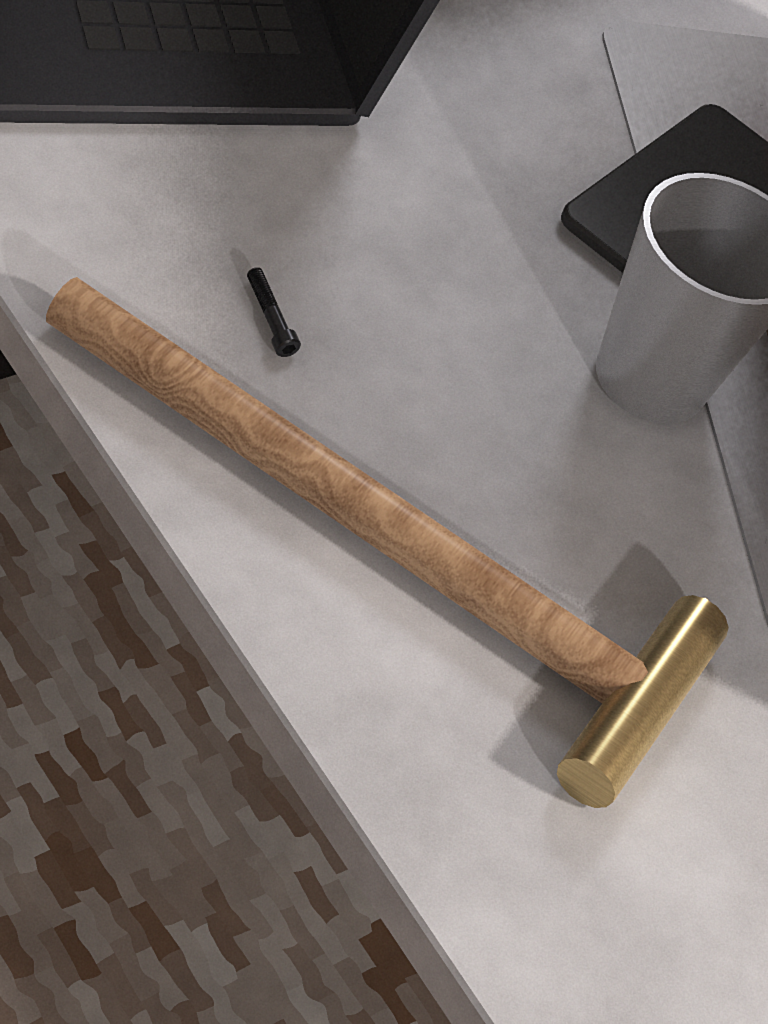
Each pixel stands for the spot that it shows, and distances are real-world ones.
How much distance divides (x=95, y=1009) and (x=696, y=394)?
799 mm

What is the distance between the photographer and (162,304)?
1.015 m

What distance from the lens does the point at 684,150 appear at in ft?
3.821

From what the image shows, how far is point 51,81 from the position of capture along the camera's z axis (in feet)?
3.505

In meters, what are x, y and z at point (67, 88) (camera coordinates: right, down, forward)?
(-0.154, -0.206, 1.068)

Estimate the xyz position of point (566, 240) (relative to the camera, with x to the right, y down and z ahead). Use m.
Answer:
(0.093, -0.138, 1.114)

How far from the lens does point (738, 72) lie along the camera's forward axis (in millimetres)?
1231

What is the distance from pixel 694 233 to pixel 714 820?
285mm

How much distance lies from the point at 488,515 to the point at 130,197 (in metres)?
0.236

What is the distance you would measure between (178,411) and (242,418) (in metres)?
0.032

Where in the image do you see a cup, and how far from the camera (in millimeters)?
(677, 317), 984 millimeters

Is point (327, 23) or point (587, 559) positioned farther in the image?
point (327, 23)

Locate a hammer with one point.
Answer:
(425, 549)

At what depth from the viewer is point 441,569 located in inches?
36.92

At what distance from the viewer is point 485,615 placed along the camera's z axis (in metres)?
0.937

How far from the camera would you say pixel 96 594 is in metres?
1.830

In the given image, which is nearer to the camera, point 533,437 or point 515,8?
point 533,437

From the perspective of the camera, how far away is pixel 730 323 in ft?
3.212

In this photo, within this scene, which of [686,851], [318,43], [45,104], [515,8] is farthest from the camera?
[515,8]
